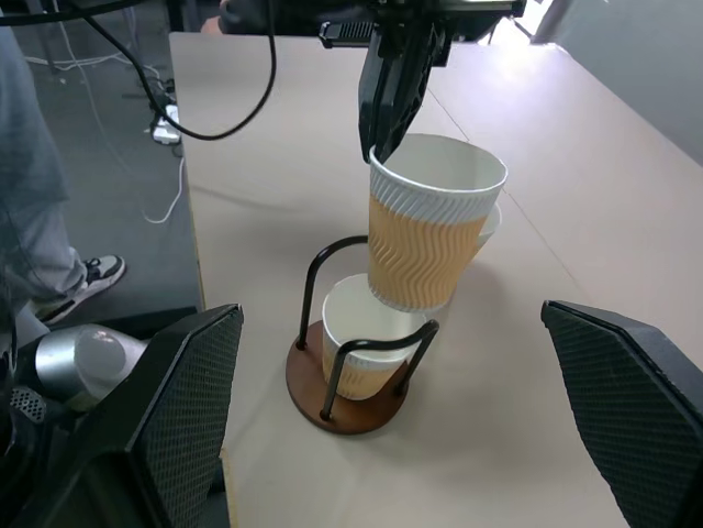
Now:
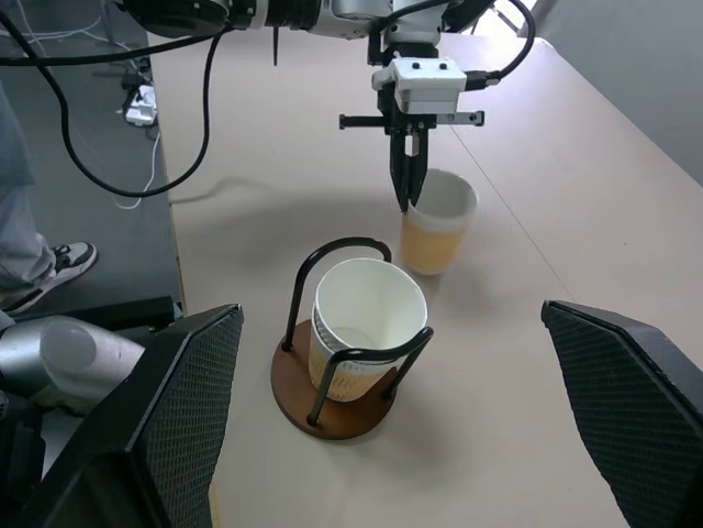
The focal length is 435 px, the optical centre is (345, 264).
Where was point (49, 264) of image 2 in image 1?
[81, 276]
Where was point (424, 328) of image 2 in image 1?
[430, 320]
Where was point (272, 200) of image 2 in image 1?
[288, 208]
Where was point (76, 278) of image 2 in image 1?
[106, 290]
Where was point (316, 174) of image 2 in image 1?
[330, 182]
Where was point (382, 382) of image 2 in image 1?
[394, 379]
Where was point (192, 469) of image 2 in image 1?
on the gripper
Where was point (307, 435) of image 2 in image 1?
[319, 429]
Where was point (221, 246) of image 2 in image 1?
[239, 252]
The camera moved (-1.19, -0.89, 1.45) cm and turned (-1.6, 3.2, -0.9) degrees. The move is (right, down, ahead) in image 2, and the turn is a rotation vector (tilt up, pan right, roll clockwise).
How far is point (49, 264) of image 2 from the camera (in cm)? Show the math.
Match in image 1: (81, 276)
Lens distortion: small
Corrected for the turn = (81, 276) rotated by (1.6, -3.2, 0.9) degrees = (47, 260)
Disparity in y = 260 - 264 = -4 px, too small to triangulate
Depth by eye: about 108.8 cm
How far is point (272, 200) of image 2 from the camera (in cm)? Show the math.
Match in image 1: (288, 208)
Lens distortion: small
Corrected for the turn = (288, 208) rotated by (1.6, -3.2, 0.9) degrees = (264, 194)
Disparity in x = 264 - 272 = -8 px, too small to triangulate
Depth by eye: about 46.5 cm
